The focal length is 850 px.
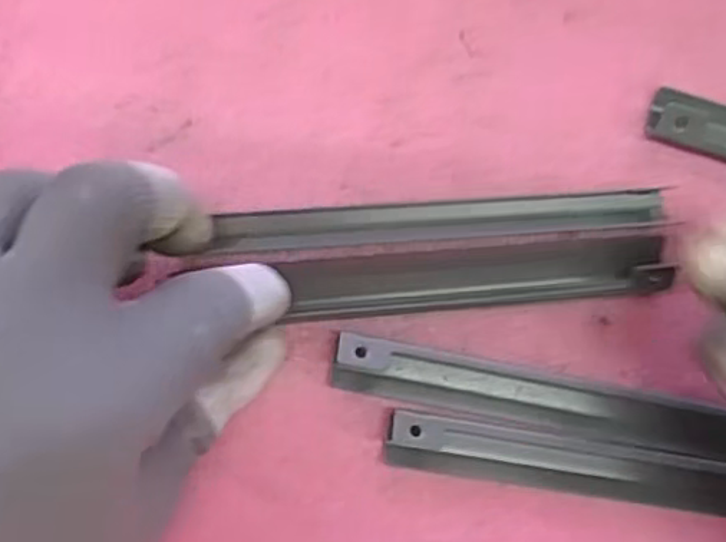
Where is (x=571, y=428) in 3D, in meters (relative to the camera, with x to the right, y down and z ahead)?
(0.063, 0.048, 0.256)

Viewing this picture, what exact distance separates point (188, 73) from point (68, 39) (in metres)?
0.034

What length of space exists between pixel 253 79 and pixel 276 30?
0.016m

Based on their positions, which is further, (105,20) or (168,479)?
(105,20)

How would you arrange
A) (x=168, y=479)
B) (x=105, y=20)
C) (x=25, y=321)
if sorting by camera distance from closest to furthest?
(x=25, y=321), (x=168, y=479), (x=105, y=20)

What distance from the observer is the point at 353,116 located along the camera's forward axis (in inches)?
9.86

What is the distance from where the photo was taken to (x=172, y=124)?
0.796ft

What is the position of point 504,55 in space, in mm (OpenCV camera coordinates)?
(43, -65, 258)

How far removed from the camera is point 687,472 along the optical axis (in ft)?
0.834

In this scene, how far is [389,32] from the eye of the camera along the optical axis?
0.253 meters

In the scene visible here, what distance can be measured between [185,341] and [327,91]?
0.320ft

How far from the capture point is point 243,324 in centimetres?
20.3

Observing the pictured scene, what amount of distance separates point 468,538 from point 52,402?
0.136 m

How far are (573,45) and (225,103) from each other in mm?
107

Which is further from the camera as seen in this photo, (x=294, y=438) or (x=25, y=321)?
(x=294, y=438)

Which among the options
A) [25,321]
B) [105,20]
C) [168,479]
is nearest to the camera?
[25,321]

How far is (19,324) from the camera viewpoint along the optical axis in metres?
0.171

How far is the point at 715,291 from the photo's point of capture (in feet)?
0.714

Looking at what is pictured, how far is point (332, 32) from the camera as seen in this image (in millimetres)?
250

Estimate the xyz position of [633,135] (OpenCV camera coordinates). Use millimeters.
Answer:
(84, -42, 263)

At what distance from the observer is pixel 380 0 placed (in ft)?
0.830

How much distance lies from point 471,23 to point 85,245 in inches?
5.49
